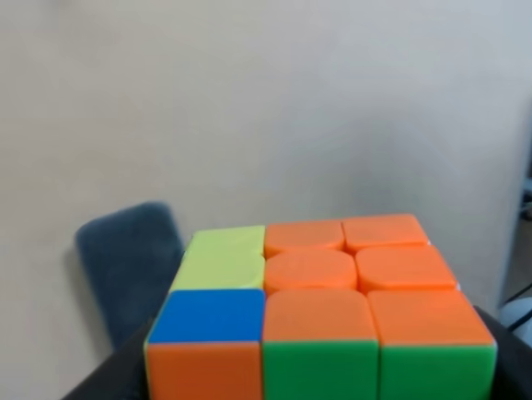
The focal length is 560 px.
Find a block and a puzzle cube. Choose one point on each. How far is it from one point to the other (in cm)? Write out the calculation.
Block: pixel (319, 343), depth: about 8.5 cm
Puzzle cube: pixel (285, 237), depth: about 12.2 cm
Offset across the image: about 1.6 cm
Depth offset = 12.2 - 8.5 = 3.7 cm
Total distance = sqrt(offset across the image^2 + depth offset^2) = sqrt(1.6^2 + 3.7^2) = 4.0 cm
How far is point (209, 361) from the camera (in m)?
0.085
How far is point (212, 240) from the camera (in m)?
0.122
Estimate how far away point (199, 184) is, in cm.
35.4
